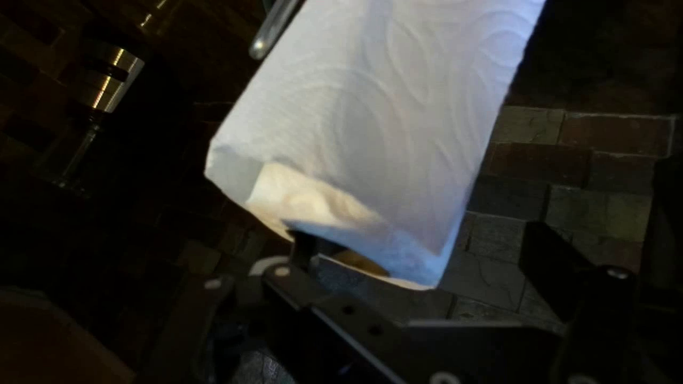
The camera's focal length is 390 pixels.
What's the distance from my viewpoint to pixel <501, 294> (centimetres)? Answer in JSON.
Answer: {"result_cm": 41.6}
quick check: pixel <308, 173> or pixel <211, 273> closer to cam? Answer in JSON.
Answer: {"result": "pixel <308, 173>"}
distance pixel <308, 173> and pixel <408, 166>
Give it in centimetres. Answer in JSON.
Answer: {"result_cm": 2.6}
